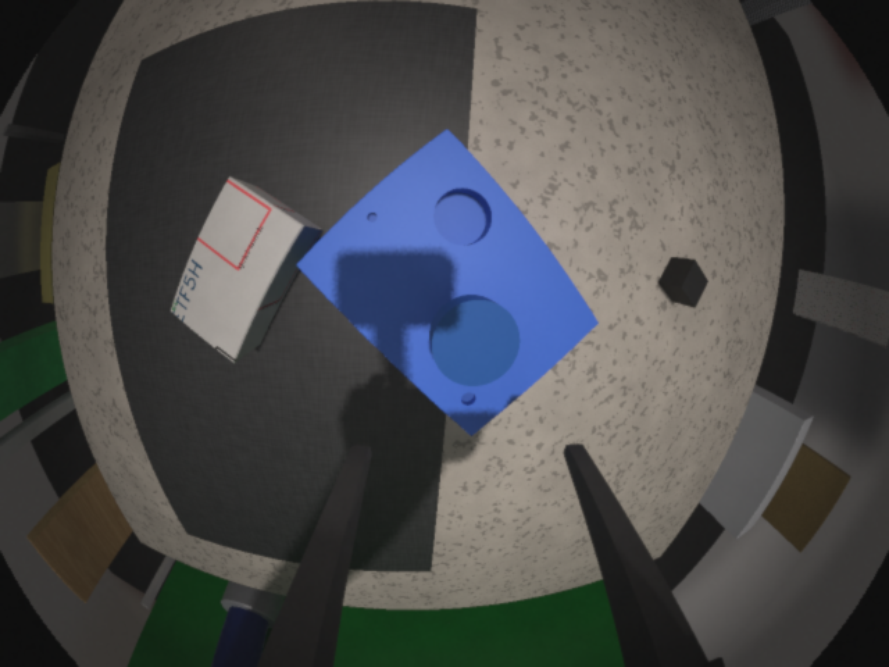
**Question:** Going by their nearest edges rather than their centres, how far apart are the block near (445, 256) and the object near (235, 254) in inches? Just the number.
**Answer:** 0.4

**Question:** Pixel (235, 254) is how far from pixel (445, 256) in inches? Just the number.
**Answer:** 4.1

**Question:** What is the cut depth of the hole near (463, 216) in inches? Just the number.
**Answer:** 0.4

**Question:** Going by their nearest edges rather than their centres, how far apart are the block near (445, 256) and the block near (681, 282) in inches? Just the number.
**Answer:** 3.7

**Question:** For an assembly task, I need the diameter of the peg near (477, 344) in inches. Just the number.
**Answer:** 1.4

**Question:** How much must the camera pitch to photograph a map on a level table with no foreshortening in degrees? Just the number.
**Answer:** 17

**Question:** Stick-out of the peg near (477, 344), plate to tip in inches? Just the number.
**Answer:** 0.6

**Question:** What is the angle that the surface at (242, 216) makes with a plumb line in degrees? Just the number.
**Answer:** 90

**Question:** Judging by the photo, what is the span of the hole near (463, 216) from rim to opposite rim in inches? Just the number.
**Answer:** 1.0

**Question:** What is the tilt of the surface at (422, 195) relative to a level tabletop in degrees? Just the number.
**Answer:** 0

